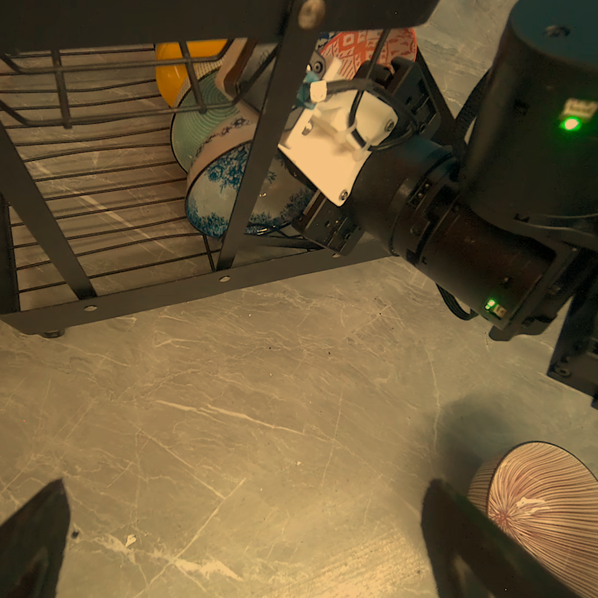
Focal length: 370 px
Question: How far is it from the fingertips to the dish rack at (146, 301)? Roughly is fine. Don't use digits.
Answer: Twenty centimetres.

